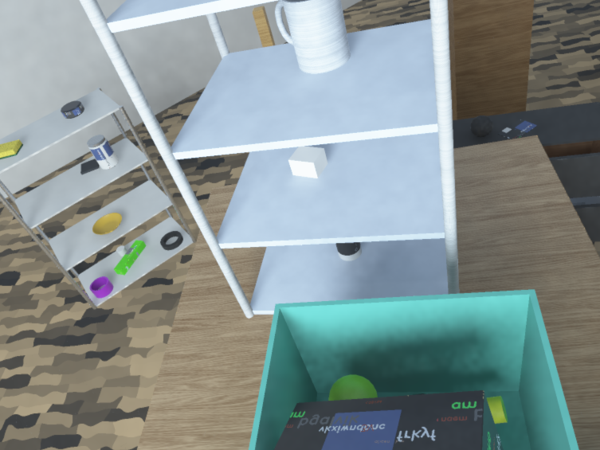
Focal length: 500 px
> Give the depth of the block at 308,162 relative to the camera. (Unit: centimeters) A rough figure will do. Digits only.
82
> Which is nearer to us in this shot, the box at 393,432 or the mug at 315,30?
box
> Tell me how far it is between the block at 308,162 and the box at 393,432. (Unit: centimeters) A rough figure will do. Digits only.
48
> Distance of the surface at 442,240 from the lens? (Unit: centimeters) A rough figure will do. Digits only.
91
